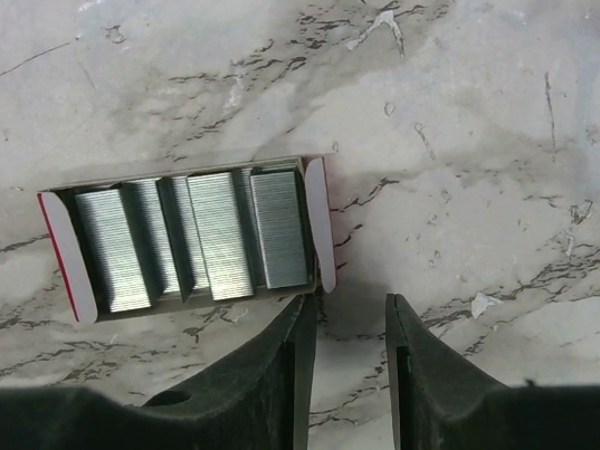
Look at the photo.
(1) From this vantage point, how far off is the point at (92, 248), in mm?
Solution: Approx. 143 millimetres
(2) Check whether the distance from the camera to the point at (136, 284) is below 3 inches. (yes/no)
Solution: No
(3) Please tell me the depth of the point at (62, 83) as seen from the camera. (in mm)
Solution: Approx. 140 millimetres
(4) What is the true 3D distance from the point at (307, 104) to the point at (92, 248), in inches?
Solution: Approx. 2.8 inches
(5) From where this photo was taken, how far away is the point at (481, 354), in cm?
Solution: Approx. 15.6 centimetres
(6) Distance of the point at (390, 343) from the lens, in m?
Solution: Approx. 0.122 metres
